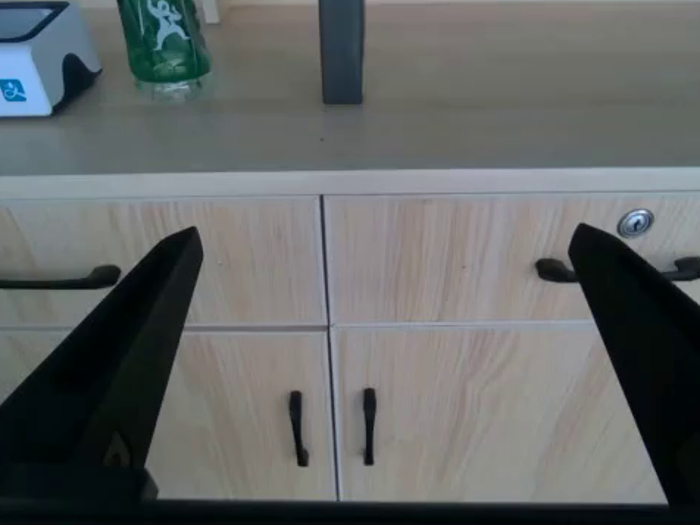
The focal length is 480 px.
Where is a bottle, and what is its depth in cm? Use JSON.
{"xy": [168, 53], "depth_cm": 36.9}
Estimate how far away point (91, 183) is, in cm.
29.6
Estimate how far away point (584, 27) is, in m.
0.512
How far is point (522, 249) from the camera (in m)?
0.303
